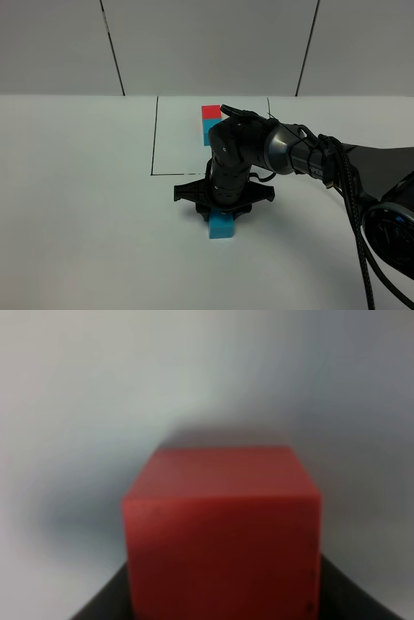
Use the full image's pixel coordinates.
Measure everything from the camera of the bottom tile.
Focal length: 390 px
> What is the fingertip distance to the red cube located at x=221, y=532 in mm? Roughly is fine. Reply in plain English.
Straight-line range from the fingertips to the red cube located at x=221, y=532: 34 mm.
